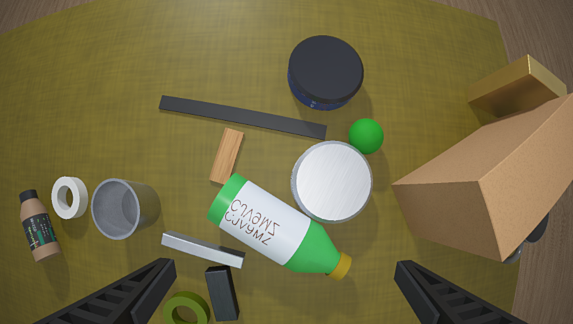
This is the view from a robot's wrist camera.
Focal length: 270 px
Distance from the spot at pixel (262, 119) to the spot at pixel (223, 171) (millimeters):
73
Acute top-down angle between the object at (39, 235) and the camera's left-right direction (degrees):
63
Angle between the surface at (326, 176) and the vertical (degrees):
90
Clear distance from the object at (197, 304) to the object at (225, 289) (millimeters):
11
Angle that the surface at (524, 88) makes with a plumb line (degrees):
0
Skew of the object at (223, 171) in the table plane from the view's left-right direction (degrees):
73
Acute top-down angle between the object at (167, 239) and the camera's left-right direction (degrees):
14
